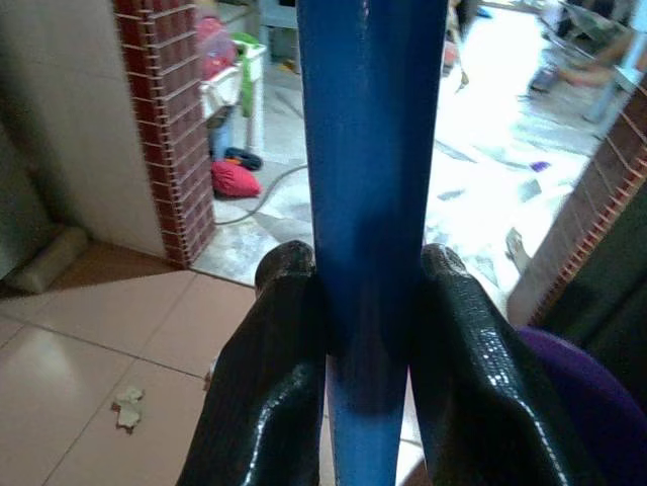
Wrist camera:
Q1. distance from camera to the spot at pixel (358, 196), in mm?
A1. 66 mm

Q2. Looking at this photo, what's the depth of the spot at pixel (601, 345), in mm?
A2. 901 mm

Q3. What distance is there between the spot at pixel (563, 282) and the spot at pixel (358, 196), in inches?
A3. 37.6 in

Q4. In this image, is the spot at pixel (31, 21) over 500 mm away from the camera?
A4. yes

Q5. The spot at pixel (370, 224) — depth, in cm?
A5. 6.8 cm

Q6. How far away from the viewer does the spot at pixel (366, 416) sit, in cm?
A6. 9.7 cm

